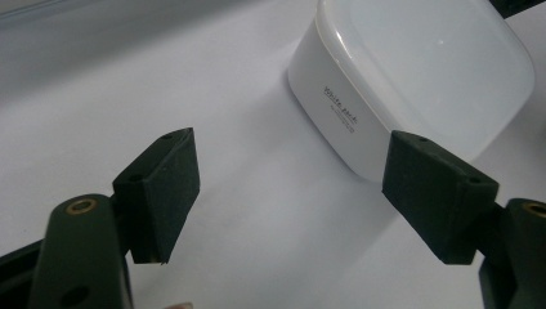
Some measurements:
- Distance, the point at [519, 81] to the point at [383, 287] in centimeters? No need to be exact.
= 14
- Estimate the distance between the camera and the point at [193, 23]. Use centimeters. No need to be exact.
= 18
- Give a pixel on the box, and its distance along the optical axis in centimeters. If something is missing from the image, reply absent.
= [414, 71], 14 centimetres
